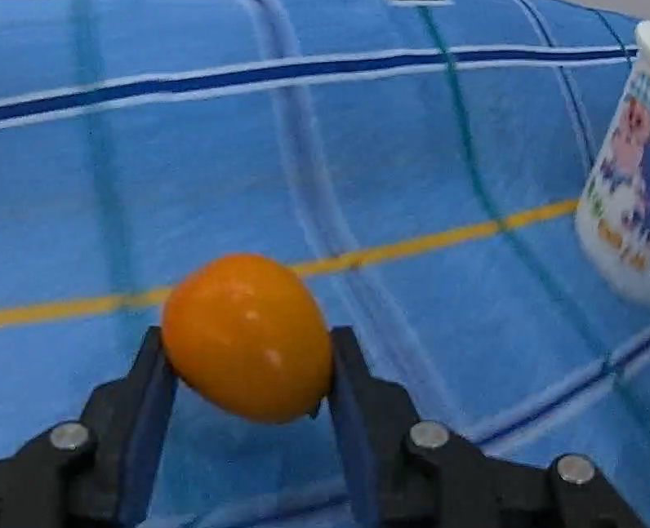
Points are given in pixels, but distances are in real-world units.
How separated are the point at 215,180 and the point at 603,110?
22.6 cm

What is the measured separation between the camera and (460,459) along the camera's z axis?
0.078 m

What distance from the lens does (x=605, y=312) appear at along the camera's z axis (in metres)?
0.193

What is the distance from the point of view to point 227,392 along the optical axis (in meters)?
0.100

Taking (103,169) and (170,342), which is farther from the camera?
(103,169)

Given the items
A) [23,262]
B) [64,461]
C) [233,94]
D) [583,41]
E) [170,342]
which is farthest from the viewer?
[583,41]

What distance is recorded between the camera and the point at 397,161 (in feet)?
0.695

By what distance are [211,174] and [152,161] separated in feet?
0.076

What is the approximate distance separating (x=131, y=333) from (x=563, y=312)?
6.49 inches

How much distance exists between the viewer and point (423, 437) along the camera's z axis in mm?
84

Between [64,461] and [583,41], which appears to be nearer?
[64,461]

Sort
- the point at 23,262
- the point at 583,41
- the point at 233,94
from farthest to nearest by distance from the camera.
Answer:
the point at 583,41 > the point at 233,94 > the point at 23,262

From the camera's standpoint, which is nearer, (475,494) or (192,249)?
(475,494)

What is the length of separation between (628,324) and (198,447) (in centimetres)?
18.0

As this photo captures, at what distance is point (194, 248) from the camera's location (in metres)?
0.177

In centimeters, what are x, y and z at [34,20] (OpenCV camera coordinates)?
(-11.8, -10.0, 16.3)

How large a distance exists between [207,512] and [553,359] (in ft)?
0.431

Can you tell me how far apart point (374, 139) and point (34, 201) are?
5.51 inches

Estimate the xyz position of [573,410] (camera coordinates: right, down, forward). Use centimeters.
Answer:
(9.1, 5.4, 16.0)

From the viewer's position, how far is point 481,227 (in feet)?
0.697

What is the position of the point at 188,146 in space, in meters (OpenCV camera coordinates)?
(-0.052, -0.045, 0.182)

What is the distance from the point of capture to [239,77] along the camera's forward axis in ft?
0.611

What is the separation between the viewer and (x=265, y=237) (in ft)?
0.612
